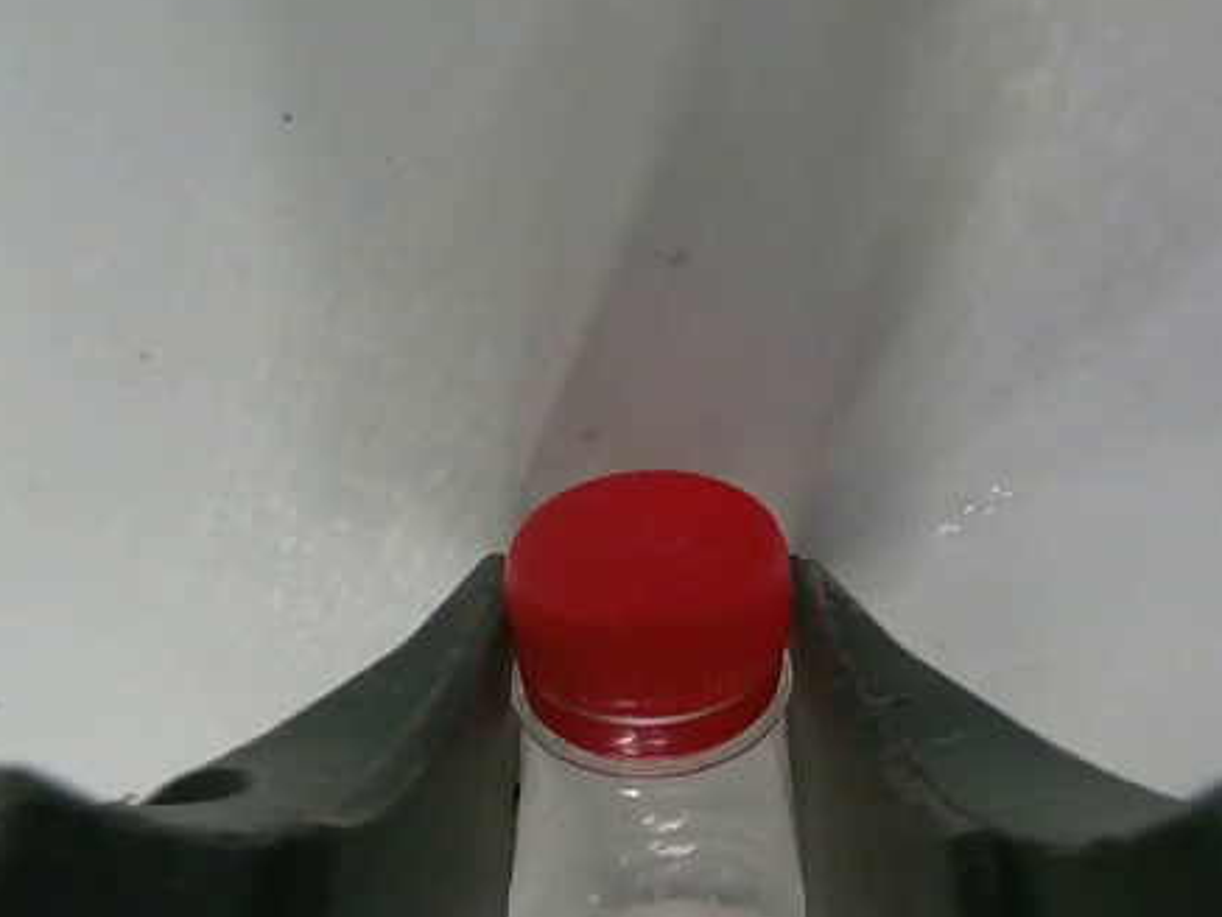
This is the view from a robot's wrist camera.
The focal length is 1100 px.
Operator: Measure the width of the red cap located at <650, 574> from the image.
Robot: 3.1cm.
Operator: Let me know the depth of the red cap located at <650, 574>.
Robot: 11.8cm.
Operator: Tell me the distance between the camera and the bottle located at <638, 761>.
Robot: 12.0cm.
